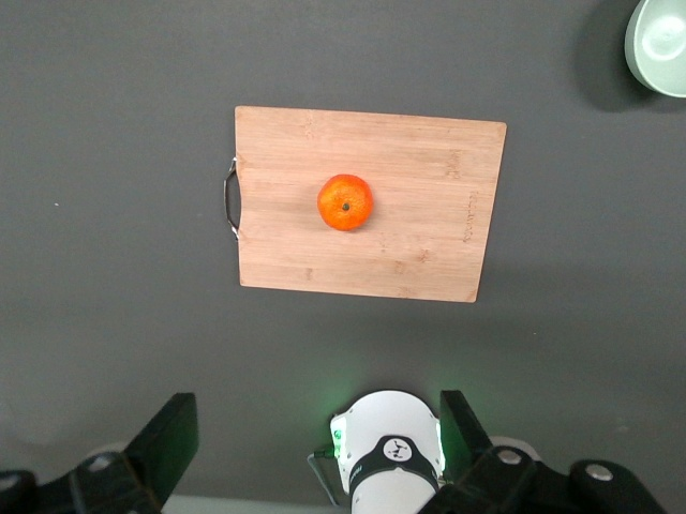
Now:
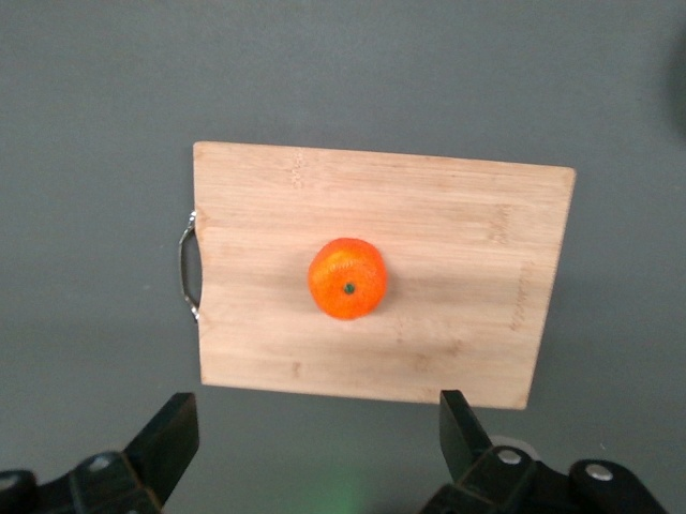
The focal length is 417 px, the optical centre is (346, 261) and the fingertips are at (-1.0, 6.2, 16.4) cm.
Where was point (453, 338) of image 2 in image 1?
[422, 249]
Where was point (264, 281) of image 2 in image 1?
[285, 207]
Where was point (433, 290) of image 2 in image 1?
[406, 213]
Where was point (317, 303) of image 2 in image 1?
[324, 219]
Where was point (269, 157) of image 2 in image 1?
[289, 117]
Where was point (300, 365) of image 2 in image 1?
[312, 270]
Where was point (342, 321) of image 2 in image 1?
[342, 236]
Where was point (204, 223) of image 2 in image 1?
[242, 165]
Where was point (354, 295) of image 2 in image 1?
[349, 211]
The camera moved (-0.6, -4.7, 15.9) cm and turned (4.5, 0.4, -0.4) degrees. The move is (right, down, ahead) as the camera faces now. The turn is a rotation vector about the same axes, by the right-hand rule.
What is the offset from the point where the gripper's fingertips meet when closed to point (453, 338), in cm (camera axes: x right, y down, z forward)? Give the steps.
Match in image 1: (422, 249)
Lens distortion: small
Corrected for the turn = (422, 249) rotated by (-4.5, -0.4, 0.4) degrees = (419, 282)
Disparity in y = 282 - 338 = -56 px
Pixels from centre = 282 - 261 = 21 px
Depth = (focal length × move down - pixels from centre × move ahead) / disparity = (417 × (-4.7) - 21 × 15.9) / (-56) = (-1959.9 - 333.9) / (-56) = -2293.8 / (-56) = 41.0 cm
Right of the camera = (x - centre x) × depth / focal length = (453 - 346) × 41.0 / 417 = 10.5 cm
Down from the camera = (y - centre y) × depth / focal length = (338 - 261) × 41.0 / 417 = 7.6 cm
Offset = (right, down, depth) - fingertips = (10.5, 7.6, 41.0) - (-1.0, 6.2, 16.4) = (11.5, 1.4, 24.6) cm
Between the fingers? no
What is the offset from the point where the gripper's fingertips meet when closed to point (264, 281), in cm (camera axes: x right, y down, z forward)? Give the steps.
Match in image 1: (285, 207)
Lens distortion: small
Corrected for the turn = (285, 207) rotated by (-4.5, -0.4, 0.4) degrees = (283, 240)
Disparity in y = 240 - 281 = -41 px
Pixels from centre = 240 - 261 = -21 px
Depth = (focal length × move down - pixels from centre × move ahead) / disparity = (417 × (-4.7) - (-21) × 15.9) / (-41) = (-1959.9 - (-333.9)) / (-41) = -1626 / (-41) = 39.7 cm
Right of the camera = (x - centre x) × depth / focal length = (264 - 346) × 39.7 / 417 = -7.8 cm
Down from the camera = (y - centre y) × depth / focal length = (281 - 261) × 39.7 / 417 = 1.9 cm
Offset = (right, down, depth) - fingertips = (-7.8, 1.9, 39.7) - (-1.0, 6.2, 16.4) = (-6.8, -4.3, 23.3) cm
Between the fingers? no
